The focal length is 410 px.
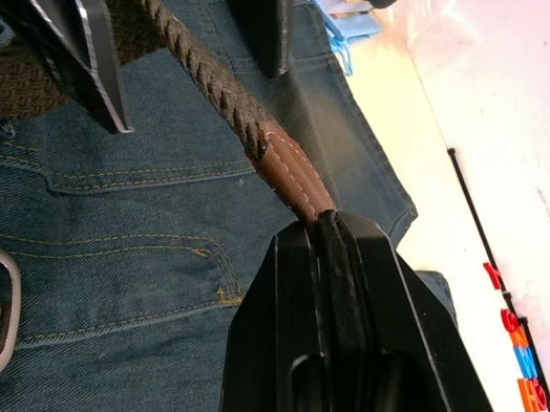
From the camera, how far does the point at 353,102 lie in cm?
47.4

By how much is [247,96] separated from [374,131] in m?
0.428

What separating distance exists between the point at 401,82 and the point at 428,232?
0.851ft

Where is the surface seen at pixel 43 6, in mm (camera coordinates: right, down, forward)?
(-50, -43, 91)

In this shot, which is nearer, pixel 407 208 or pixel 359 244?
pixel 359 244

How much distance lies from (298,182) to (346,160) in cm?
33.3

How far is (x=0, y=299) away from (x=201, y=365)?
9.8cm

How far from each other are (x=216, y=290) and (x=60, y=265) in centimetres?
8.3

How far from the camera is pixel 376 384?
0.060 m

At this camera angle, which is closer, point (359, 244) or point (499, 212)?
point (359, 244)

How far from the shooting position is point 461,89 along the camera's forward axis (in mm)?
683

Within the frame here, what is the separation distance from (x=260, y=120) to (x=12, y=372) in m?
0.138

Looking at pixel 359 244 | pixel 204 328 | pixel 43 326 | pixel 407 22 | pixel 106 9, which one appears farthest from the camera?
pixel 407 22

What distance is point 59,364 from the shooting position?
6.80 inches

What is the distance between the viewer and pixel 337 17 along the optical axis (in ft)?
1.690

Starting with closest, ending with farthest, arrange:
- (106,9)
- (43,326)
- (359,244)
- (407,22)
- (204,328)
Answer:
(359,244) → (106,9) → (43,326) → (204,328) → (407,22)

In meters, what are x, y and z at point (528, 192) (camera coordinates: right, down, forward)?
(0.397, -0.022, 0.629)

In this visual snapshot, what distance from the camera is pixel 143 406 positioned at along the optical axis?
0.626ft

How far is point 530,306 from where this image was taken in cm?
63.8

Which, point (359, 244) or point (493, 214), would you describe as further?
point (493, 214)

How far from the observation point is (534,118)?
2.021 ft

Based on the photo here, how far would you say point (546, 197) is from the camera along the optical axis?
614mm

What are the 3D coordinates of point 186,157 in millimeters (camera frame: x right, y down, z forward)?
(-55, -31, 266)
